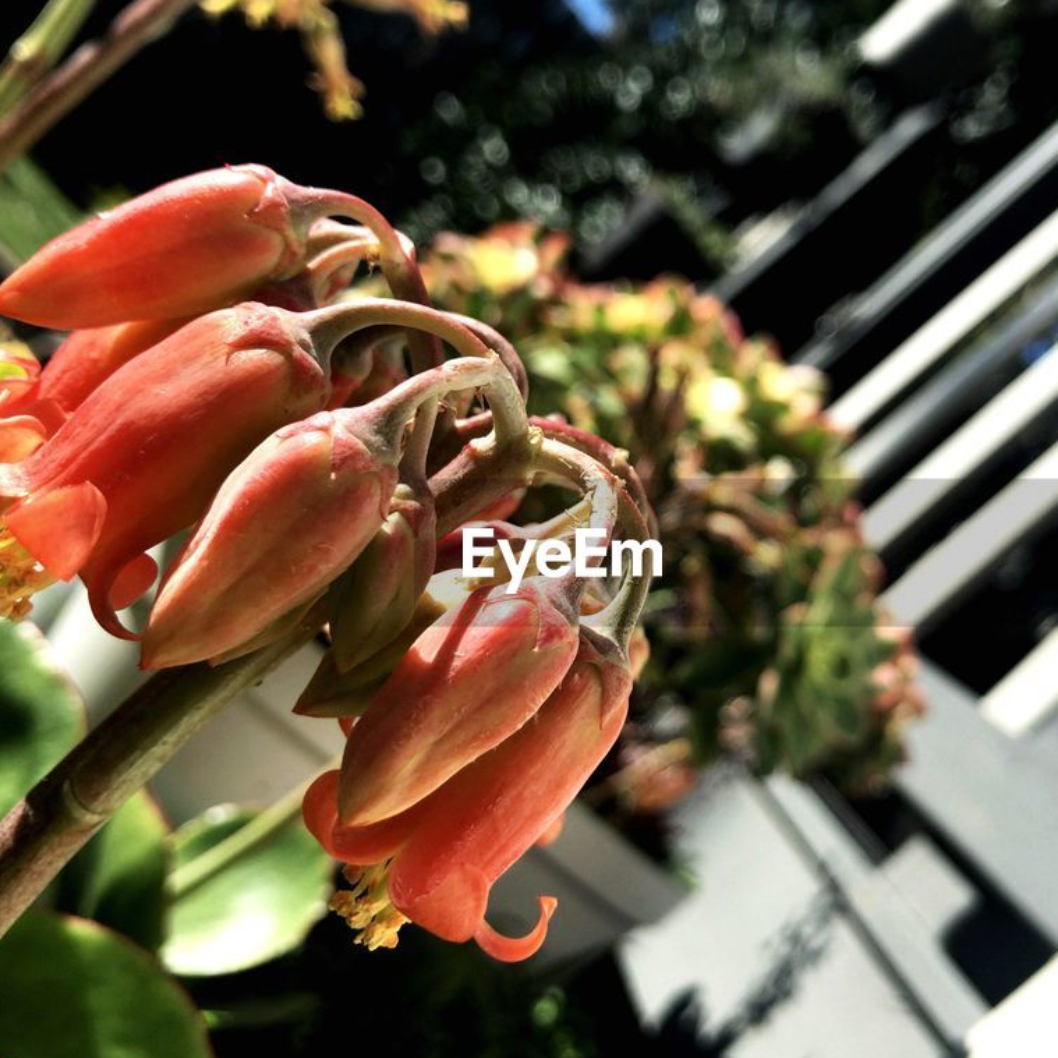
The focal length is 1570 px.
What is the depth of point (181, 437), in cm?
10.3
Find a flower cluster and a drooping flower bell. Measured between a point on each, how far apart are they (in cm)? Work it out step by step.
Flower cluster: pixel (317, 515), depth ≈ 9.9 cm
Drooping flower bell: pixel (173, 251), depth ≈ 11.0 cm
Offset across the image ≈ 2.3 cm
Depth offset = 11.0 - 9.9 = 1.1 cm
Distance = √(offset across the image² + depth offset²) = √(2.3² + 1.1²) = 2.5 cm
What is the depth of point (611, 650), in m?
0.109
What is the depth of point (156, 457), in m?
0.103
